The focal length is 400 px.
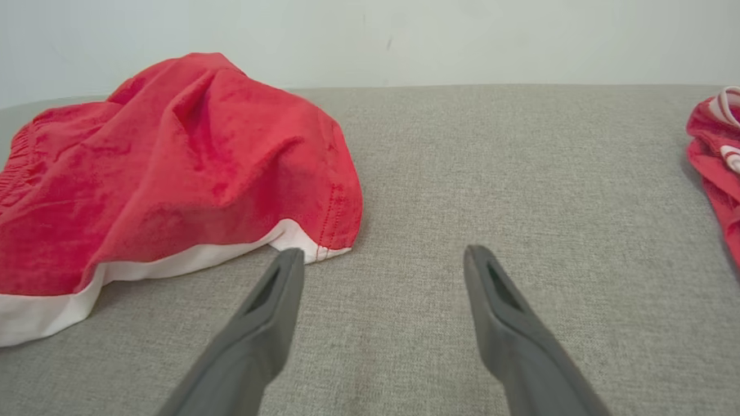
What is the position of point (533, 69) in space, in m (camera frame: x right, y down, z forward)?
(0.230, -0.195, 0.562)

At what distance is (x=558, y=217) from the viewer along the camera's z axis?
222 mm

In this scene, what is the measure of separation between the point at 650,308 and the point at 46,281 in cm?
29.6

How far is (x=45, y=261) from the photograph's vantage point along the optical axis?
0.21 m

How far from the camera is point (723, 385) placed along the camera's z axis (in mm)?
141

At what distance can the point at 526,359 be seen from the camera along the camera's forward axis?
0.234 ft

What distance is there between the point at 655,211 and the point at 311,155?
0.645 ft

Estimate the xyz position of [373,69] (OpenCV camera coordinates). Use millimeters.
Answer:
(6, -205, 615)

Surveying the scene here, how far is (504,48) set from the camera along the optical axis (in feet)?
1.83

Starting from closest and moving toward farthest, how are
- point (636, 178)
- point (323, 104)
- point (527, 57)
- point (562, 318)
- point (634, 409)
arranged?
point (634, 409) → point (562, 318) → point (636, 178) → point (323, 104) → point (527, 57)

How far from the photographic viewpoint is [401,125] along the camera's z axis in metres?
0.34

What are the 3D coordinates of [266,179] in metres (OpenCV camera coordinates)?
(-0.052, -0.014, 0.209)

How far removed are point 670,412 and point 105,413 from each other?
0.782 feet

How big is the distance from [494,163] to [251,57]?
50.2 centimetres

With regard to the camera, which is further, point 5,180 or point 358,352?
point 5,180

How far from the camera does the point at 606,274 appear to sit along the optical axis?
0.617 ft

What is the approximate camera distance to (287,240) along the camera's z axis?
0.22 meters

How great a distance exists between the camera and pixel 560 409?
0.199 feet

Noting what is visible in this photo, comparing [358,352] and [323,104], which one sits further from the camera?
[323,104]

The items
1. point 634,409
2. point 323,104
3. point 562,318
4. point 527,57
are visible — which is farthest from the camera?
point 527,57

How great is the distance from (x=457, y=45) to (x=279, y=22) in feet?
0.84

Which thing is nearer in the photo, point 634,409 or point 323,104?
point 634,409

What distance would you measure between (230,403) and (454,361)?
121 mm
